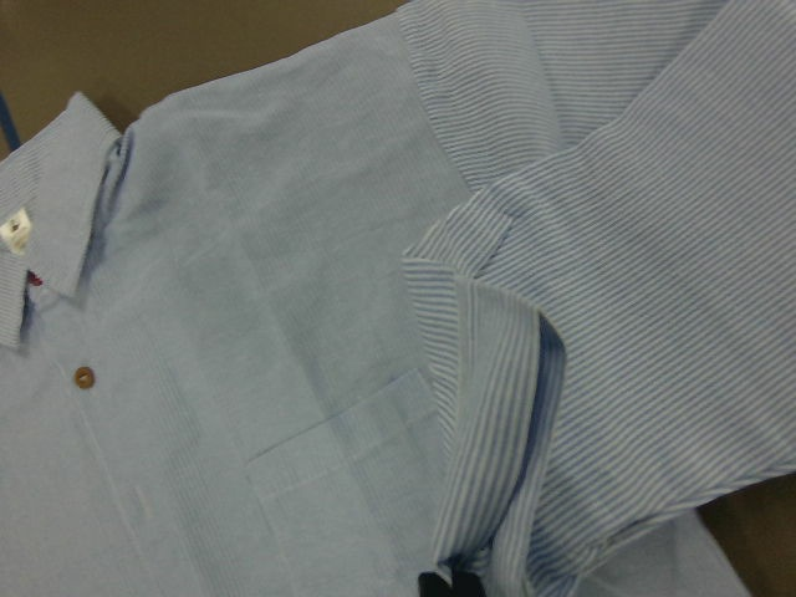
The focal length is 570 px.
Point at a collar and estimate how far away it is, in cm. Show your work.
Position in the image: (51, 177)
Opposite edges: (5, 345), (75, 94)
Apparent size = √((75 - 5)² + (345 - 94)²) = 261 px
True size ≈ 15.8 cm
Distance from the camera = focal length × true size / apparent size = 570 × 15.8 / 261 = 34.5 cm
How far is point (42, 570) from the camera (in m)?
0.335
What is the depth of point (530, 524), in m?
0.158
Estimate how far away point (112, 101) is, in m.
0.347
